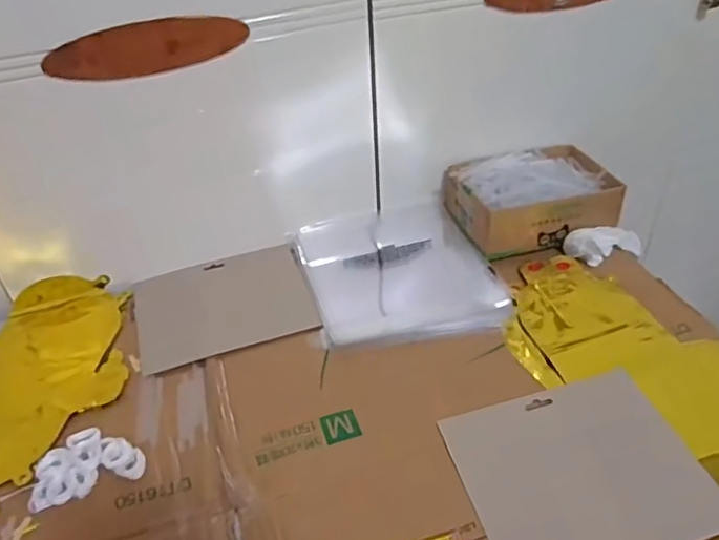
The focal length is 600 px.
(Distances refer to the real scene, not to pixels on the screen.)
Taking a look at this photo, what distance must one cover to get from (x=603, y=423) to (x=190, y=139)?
1.713 feet

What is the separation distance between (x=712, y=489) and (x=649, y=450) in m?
0.053

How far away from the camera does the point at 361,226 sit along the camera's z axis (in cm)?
80.8

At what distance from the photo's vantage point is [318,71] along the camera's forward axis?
0.691m

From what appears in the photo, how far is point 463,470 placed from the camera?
0.527 m

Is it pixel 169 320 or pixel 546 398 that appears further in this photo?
pixel 169 320

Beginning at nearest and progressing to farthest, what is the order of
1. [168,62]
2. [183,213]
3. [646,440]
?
1. [646,440]
2. [168,62]
3. [183,213]

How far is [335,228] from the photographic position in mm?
796

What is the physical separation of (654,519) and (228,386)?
0.398 meters

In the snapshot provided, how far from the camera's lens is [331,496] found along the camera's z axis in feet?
1.686

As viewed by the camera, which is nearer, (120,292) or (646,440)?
(646,440)

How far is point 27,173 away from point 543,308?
0.572 metres

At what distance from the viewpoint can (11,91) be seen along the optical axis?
0.577m

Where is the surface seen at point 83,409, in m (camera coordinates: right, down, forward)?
(-0.272, 0.137, 0.596)

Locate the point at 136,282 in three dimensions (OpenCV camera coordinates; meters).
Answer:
(-0.276, 0.015, 0.748)

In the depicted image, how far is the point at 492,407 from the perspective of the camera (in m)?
0.576

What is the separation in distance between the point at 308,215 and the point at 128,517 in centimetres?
41.1

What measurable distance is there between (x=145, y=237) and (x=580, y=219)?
20.77 inches

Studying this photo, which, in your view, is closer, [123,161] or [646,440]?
[646,440]

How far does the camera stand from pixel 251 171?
2.410 feet

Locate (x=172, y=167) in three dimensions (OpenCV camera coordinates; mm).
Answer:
(-215, -118, 696)

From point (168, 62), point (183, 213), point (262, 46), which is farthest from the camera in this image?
point (183, 213)

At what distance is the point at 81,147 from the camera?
2.106 ft
